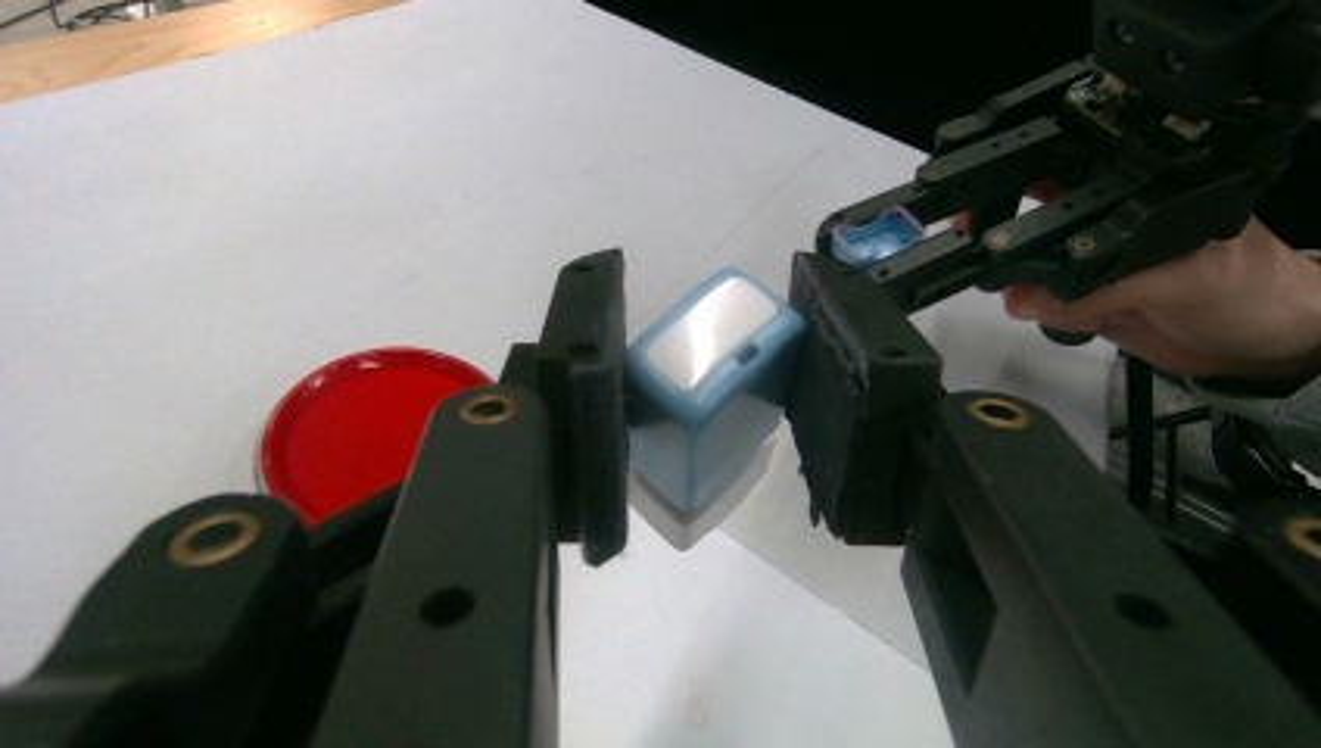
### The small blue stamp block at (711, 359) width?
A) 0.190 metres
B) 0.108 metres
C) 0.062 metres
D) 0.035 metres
D)

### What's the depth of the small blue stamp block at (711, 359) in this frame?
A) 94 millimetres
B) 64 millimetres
A)

